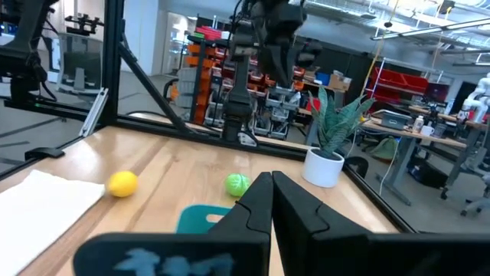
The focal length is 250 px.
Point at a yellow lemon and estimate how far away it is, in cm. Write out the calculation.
Position in the image: (123, 181)
Edges: (122, 172), (122, 196)
Size in pixels = 196 − 172 = 24 px
True size ≈ 3.8 cm
Depth = focal length × true size / size in pixels = 250 × 3.8 / 24 = 39.6 cm
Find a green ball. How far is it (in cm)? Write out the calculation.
Position in the image: (237, 182)
Edges: (230, 194), (242, 174)
Size in pixels = √((242 − 230)² + (194 − 174)²) = 23 px
True size ≈ 4.2 cm
Depth = focal length × true size / size in pixels = 250 × 4.2 / 23 = 45.7 cm
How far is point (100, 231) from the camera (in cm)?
31.5
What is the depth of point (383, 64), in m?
3.915
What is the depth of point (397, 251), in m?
0.034
